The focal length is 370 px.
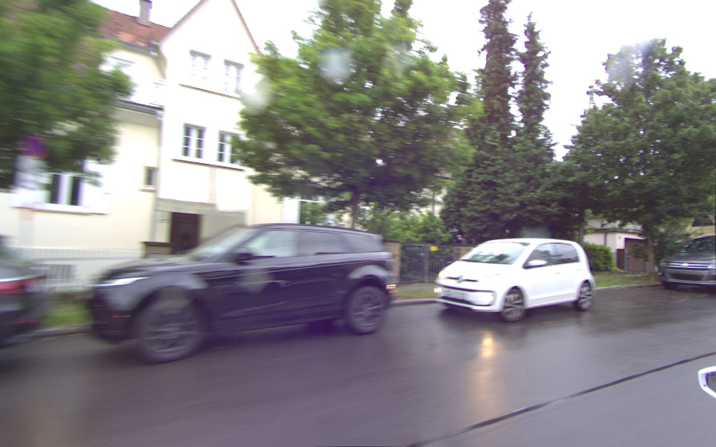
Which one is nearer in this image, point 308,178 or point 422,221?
point 308,178

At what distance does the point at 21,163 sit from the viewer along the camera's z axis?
5.52m

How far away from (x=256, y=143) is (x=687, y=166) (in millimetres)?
14660

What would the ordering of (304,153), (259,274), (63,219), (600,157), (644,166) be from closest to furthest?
(259,274) → (304,153) → (63,219) → (600,157) → (644,166)

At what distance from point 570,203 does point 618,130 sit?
4984 mm

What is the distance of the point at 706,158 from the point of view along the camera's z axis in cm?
1241

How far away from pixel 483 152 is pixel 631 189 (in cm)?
545

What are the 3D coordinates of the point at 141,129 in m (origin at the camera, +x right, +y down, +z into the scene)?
(-7.15, -3.02, 11.96)

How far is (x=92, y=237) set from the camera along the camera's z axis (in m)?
11.2

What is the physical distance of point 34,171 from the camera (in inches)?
226

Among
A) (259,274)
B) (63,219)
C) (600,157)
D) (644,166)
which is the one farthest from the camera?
(644,166)

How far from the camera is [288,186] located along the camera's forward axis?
834 centimetres

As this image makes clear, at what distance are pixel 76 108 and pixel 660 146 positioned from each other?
15690 mm

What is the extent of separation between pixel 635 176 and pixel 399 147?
30.9 ft

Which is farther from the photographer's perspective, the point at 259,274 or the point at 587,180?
the point at 587,180

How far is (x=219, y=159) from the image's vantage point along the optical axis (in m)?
13.9

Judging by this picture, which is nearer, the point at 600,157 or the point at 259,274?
the point at 259,274

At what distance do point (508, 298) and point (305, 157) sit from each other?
4.89 meters

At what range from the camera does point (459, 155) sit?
9.02 metres

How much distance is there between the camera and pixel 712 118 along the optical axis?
12.2 m

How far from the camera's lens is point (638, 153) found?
1233cm

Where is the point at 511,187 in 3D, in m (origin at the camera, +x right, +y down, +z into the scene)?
(5.98, -1.50, 14.59)

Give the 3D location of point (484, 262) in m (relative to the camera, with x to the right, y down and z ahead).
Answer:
(2.34, 0.66, 6.91)
